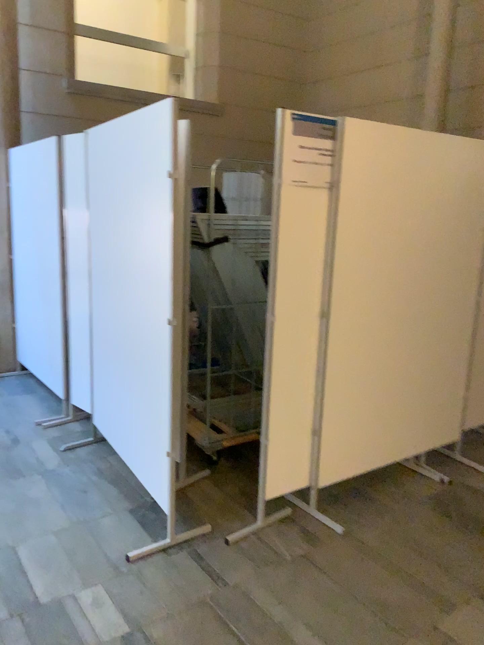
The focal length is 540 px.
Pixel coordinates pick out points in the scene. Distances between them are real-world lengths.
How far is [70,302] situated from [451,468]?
2.67 m

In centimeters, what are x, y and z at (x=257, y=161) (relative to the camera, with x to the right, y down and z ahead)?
(9, -86, 300)

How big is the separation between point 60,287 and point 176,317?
4.61 ft

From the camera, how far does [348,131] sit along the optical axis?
245 cm

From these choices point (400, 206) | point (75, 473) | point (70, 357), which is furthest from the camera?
point (70, 357)

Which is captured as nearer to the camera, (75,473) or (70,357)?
(75,473)

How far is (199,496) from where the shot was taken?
284cm

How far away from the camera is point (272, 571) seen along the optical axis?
7.48 feet

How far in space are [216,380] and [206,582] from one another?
67.9 inches

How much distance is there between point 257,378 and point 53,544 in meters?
1.45

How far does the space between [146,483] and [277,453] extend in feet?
2.30

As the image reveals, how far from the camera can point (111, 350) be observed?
3.01m

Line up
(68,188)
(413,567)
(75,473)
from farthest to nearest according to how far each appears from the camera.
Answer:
(68,188) → (75,473) → (413,567)

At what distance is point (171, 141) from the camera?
2.48 meters

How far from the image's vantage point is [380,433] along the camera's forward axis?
300 cm

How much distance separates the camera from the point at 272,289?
244cm

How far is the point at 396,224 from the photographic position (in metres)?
2.74

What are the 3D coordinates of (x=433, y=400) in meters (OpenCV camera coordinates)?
(1.16, 0.51, 3.22)

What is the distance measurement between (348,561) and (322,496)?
56cm

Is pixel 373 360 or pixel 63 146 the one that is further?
pixel 63 146

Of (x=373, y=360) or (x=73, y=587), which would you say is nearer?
(x=73, y=587)

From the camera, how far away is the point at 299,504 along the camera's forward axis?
272 centimetres

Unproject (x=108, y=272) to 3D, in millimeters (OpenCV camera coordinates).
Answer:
(-721, -236, 2914)
